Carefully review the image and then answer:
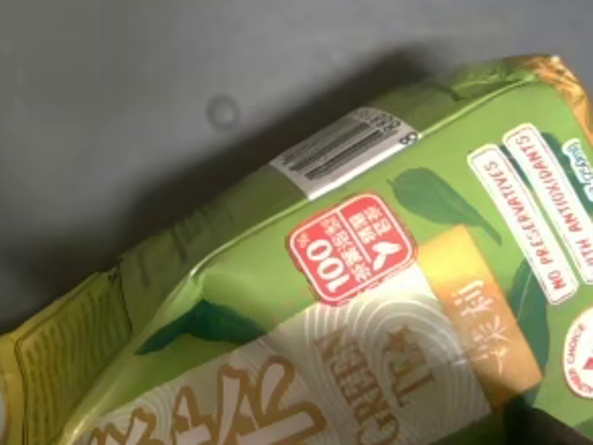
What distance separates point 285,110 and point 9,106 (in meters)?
0.057

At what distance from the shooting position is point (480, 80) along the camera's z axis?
105 mm

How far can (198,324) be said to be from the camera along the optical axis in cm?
9.5

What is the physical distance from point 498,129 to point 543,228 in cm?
1.5

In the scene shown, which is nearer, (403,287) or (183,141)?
(403,287)

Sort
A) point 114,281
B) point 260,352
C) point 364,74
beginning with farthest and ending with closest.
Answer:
1. point 364,74
2. point 114,281
3. point 260,352

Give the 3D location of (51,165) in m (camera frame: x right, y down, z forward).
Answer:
(-0.051, -0.012, 0.131)

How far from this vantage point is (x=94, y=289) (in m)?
0.120

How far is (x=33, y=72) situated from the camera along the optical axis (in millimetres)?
127

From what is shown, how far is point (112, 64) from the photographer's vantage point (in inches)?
5.13

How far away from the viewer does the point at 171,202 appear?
135 millimetres

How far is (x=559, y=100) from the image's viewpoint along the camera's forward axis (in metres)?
0.100

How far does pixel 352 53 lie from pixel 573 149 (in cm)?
5.2

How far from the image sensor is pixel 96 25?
0.129 metres

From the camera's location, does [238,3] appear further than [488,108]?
Yes

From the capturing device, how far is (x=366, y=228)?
95 mm

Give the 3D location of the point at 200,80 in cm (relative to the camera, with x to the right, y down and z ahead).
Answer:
(-2.0, -2.9, 13.4)

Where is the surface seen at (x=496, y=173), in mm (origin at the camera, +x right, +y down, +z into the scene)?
(28, -7, 98)

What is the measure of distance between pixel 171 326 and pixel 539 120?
0.198 feet

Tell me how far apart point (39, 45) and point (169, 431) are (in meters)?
0.081

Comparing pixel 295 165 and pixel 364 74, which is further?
pixel 364 74

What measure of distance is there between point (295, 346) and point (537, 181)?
41mm

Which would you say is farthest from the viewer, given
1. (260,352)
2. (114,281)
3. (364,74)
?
(364,74)
